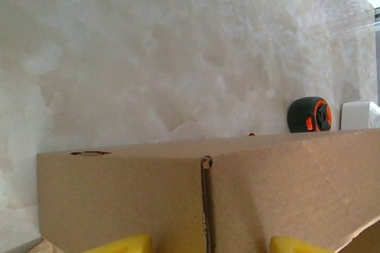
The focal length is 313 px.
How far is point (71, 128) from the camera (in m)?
0.204
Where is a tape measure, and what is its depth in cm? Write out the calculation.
Location: (310, 114)
Edge pixels: (286, 115), (331, 113)
Apparent span = √((331 - 286)² + (115 - 113)²) = 45 px
True span ≈ 5.6 cm
Distance from the camera = focal length × true span / apparent span = 313 × 5.6 / 45 = 39.0 cm
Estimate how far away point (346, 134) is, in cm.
13.7
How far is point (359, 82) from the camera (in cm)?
54.5
